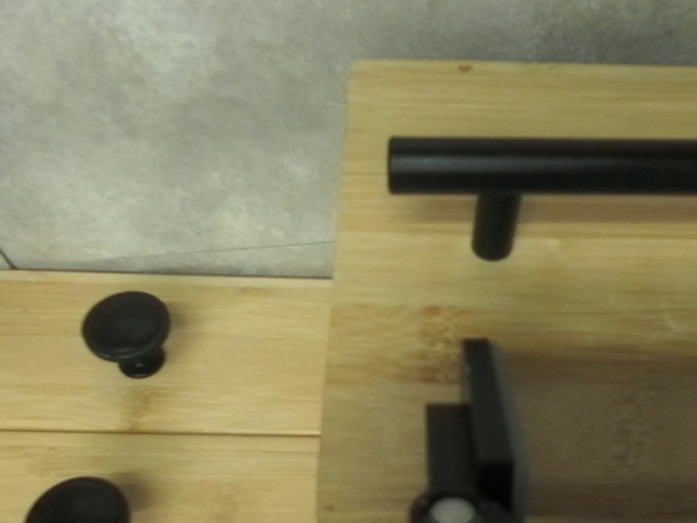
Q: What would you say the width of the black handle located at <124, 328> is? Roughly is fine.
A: I'd estimate 3 cm.
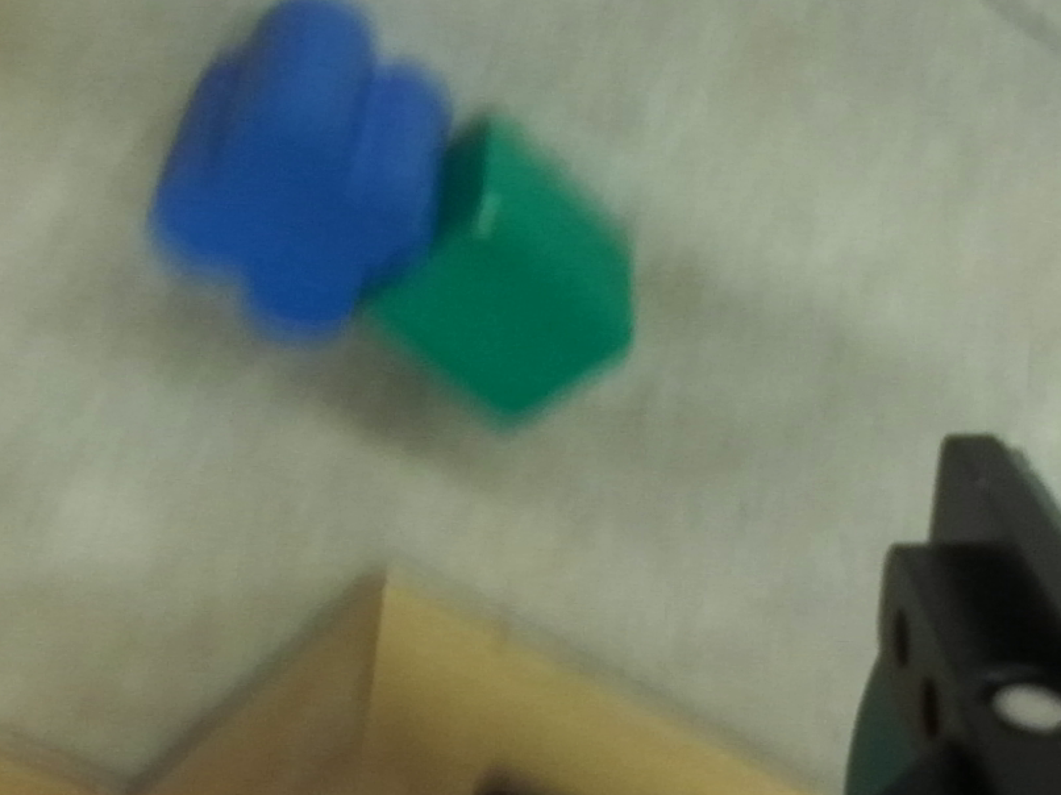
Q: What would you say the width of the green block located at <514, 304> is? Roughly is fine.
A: I'd estimate 4 cm.
